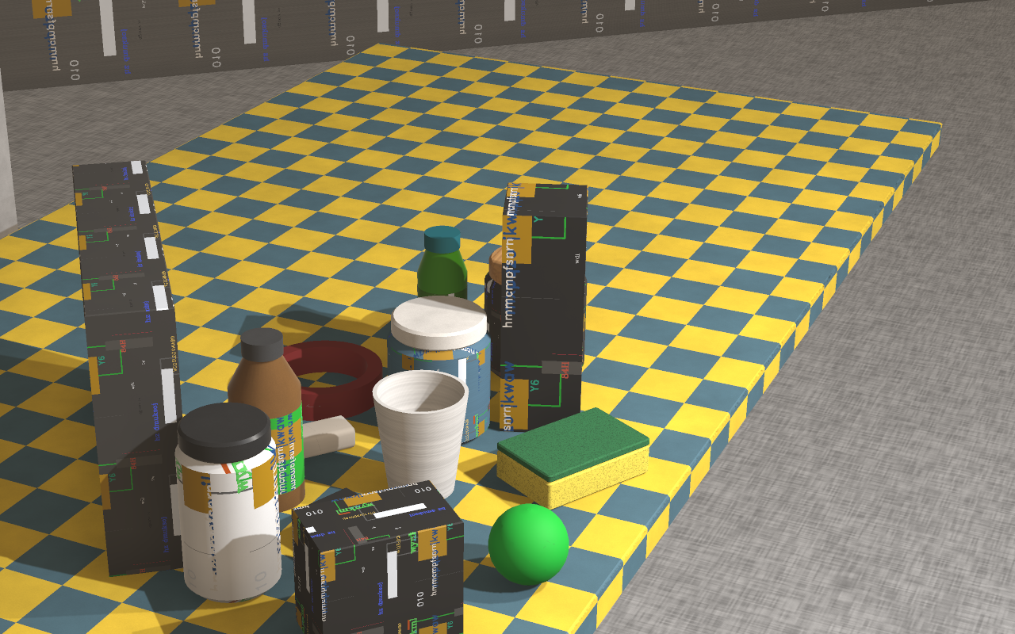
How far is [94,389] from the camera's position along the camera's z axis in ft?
3.73

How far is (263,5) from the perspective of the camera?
458.0 centimetres

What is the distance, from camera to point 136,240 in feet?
4.04

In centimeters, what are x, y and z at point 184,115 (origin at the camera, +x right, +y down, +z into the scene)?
(-78.8, -49.2, 427.5)

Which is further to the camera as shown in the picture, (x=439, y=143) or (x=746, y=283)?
(x=439, y=143)

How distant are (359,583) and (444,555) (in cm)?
5.7

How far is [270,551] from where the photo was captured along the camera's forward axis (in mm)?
1166

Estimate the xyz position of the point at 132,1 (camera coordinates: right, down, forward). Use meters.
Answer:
(-0.953, -0.800, 4.453)

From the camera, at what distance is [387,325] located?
5.163 feet

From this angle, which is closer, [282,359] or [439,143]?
[282,359]

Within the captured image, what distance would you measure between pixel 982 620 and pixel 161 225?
1.25 meters

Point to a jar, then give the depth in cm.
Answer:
(228, 502), 113.2 cm

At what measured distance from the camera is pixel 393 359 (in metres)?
1.35

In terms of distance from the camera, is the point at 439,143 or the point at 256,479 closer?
the point at 256,479

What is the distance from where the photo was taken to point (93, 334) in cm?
112.1

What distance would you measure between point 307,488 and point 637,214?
0.64 metres

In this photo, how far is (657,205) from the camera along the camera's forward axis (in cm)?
185.5

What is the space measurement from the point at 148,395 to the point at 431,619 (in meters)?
0.24
